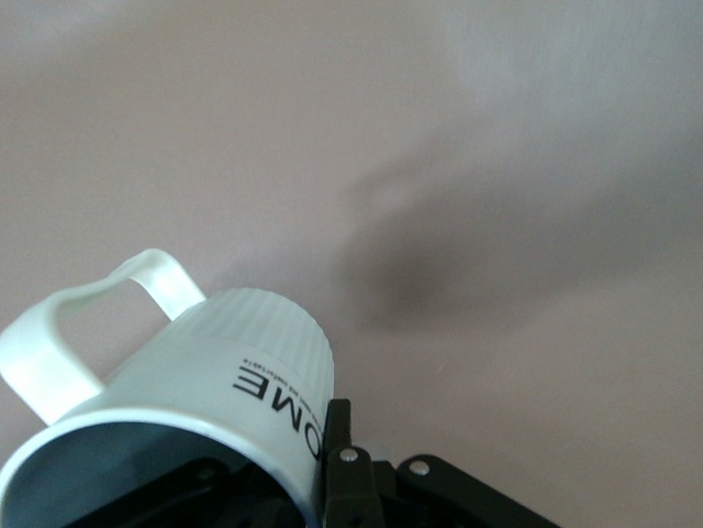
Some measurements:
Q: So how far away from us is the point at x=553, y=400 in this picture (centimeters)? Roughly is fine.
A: 27 cm or so.
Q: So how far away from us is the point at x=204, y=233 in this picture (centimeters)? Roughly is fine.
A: 30 cm or so.
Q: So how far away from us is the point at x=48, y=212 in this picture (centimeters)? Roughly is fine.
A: 32 cm or so.
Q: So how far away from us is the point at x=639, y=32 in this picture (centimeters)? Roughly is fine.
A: 22 cm or so.
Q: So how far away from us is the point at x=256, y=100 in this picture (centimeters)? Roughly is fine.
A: 27 cm or so.
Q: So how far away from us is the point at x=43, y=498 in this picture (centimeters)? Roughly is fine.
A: 12 cm or so.
